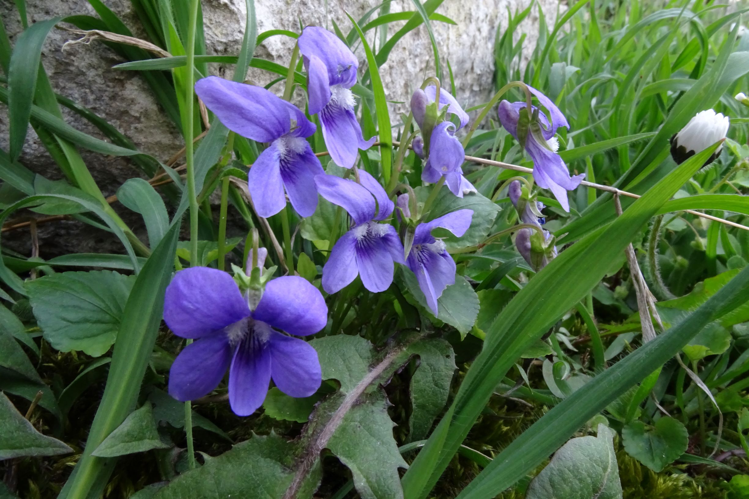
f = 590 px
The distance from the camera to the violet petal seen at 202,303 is 73 mm.
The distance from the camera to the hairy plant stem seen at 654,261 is 137 mm.
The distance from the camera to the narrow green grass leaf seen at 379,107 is 112 mm.
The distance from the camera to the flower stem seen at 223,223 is 96 mm.
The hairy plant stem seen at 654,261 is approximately 2 mm in width.
